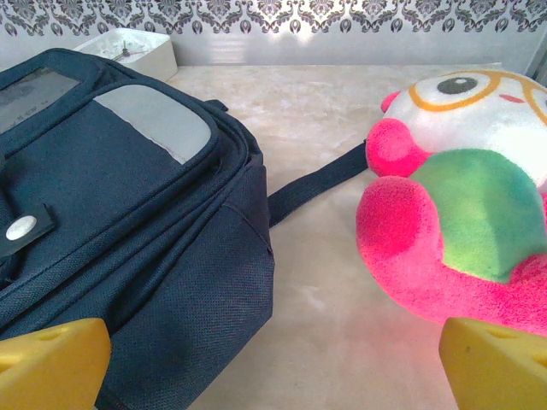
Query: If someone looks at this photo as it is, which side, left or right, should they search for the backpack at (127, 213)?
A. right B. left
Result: B. left
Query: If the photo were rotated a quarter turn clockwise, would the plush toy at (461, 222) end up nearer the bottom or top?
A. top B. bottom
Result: B. bottom
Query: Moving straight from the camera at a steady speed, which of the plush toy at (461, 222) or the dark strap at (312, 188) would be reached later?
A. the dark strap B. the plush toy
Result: A. the dark strap
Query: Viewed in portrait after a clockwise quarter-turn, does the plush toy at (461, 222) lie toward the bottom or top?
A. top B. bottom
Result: B. bottom
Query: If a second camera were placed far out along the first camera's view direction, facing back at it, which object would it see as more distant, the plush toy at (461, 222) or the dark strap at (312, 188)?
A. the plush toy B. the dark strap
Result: A. the plush toy
